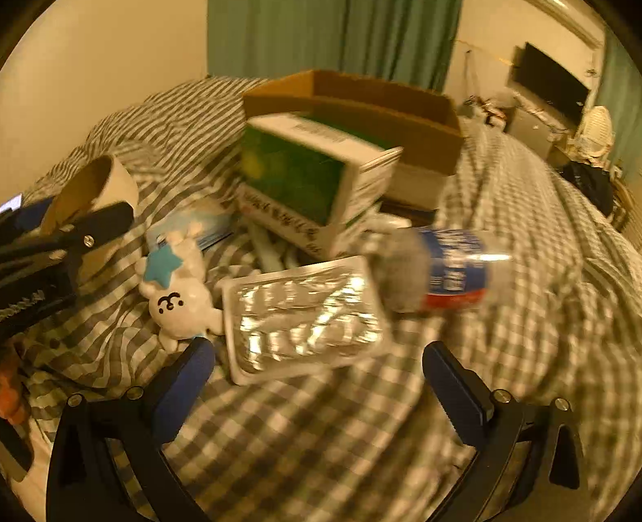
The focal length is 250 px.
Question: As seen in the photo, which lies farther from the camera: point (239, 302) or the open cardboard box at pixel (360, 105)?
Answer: open cardboard box at pixel (360, 105)

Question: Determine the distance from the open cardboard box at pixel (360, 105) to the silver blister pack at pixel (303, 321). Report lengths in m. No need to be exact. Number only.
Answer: 0.18

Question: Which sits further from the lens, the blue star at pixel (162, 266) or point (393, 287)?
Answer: point (393, 287)

